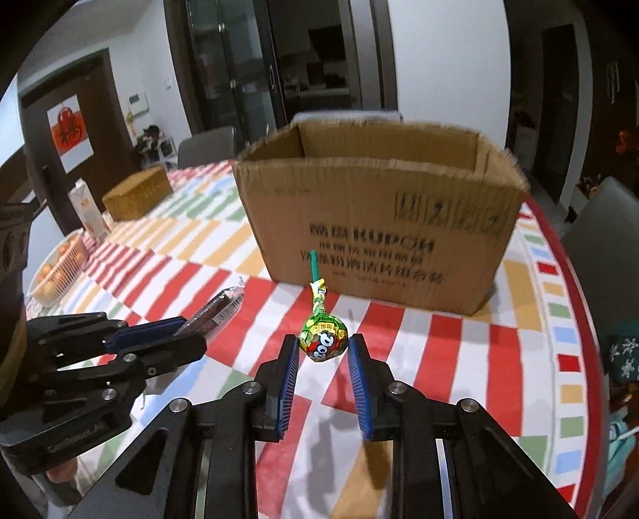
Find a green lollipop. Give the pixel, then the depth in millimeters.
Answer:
(324, 339), 112 millimeters

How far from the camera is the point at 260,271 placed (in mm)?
308

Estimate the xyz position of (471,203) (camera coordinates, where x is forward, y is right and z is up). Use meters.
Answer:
(0.135, 0.097, 0.047)

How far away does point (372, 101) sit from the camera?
115.9cm

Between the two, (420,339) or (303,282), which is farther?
(303,282)

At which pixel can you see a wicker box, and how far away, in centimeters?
[138,194], 50.2 centimeters

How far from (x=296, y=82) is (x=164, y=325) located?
4036 millimetres

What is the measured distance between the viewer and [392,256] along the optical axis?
19.7 cm

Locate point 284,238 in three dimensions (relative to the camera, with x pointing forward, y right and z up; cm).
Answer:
(22.6, -3.6, 3.4)

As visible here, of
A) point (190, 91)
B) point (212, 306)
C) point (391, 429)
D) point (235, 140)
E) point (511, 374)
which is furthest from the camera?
point (190, 91)

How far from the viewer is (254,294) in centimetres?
28.2

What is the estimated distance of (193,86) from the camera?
1308mm

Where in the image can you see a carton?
(86, 210)

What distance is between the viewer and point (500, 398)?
155 millimetres

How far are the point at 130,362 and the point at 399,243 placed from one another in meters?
0.191

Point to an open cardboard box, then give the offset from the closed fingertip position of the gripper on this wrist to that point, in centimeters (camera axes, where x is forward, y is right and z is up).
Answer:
[380, 224], offset (4.8, 4.1, 7.4)

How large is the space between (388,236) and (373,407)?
0.138m

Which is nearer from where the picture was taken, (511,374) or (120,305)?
(511,374)

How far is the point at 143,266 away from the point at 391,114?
725mm

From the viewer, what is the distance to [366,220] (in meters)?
0.179

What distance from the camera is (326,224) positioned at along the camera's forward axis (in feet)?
0.643
